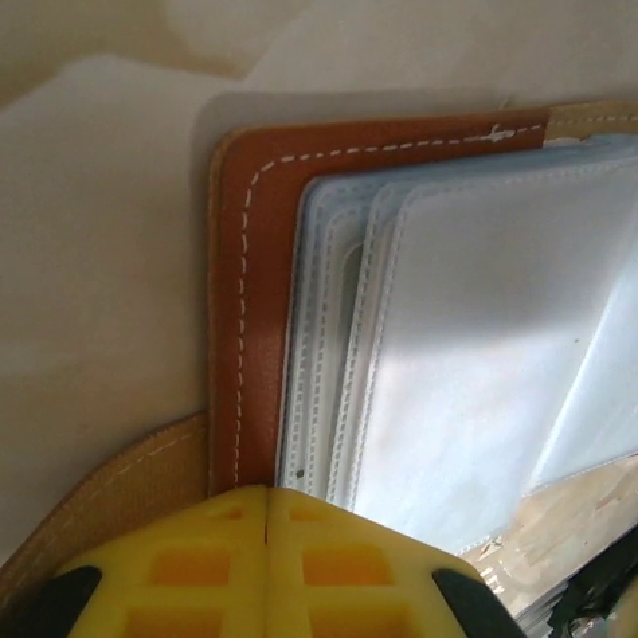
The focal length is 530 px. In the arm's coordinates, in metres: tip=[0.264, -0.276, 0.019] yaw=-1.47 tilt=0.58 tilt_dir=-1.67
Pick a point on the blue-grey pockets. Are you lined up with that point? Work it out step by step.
Blue-grey pockets: at (473, 343)
Spot straight below the gripper: (250, 491)
Offset right in the image ≈ 0.037 m
Offset up in the image ≈ 0.027 m
Image right, in the arm's axes = (cos(yaw), sin(yaw)) = (cos(-1.47), sin(-1.47)) = (0.101, -0.995)
Image up, in the arm's axes = (-sin(yaw), cos(yaw)) = (0.995, 0.101)
Move = offset right · image right + offset up · image up = 0.037 · (0.101, -0.995) + 0.027 · (0.995, 0.101) = (0.031, -0.034) m
Target = tip + move = (0.264, -0.276) + (0.031, -0.034) = (0.295, -0.310) m
Distance to move = √(0.031² + (-0.034)²) = 0.046 m
Lined up (within 0.02 m)? 0.046 ≥ 0.02, so no
